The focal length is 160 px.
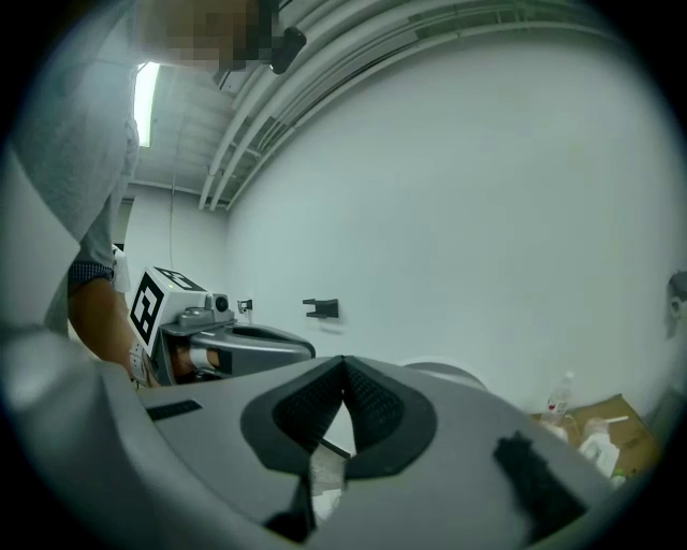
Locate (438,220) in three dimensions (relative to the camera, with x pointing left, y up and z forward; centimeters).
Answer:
(-33.4, 19.5, 52.1)

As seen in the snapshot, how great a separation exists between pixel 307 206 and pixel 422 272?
2.503 feet

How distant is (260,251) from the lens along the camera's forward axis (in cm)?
132.3

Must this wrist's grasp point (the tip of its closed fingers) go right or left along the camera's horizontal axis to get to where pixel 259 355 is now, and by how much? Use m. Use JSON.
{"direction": "left", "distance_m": 0.062}

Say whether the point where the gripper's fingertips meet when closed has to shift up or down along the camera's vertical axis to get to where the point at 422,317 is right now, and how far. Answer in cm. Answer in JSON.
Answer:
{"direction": "down", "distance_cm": 10.3}

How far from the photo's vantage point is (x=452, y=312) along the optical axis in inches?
19.30

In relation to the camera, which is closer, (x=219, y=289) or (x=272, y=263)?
(x=272, y=263)

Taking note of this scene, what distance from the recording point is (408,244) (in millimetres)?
588

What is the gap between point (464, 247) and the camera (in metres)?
0.470

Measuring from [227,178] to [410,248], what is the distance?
6.912 ft

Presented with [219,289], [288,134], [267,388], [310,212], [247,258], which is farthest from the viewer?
[219,289]

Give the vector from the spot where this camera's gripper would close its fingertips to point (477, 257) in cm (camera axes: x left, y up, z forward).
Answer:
(-43.8, 11.1, 33.7)

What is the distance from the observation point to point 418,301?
1.852 ft

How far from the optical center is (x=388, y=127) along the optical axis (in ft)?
2.014

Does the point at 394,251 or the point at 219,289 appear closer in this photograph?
the point at 394,251

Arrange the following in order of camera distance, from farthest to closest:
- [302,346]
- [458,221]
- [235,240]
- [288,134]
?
[235,240]
[288,134]
[458,221]
[302,346]

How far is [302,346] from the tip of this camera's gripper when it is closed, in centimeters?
3.8

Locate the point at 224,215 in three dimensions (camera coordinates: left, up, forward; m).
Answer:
(1.933, 0.954, 2.154)

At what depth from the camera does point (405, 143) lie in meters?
0.574

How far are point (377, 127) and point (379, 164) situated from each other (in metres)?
0.247

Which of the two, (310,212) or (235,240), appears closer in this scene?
(310,212)

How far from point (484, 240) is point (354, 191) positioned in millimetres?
587

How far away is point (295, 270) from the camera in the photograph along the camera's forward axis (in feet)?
3.283

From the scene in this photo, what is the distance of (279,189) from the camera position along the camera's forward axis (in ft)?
3.828

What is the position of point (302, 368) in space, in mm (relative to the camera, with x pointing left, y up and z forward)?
(27, -59, 92)

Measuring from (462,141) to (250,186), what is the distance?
200.2cm

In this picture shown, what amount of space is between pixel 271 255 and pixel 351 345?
2.994ft
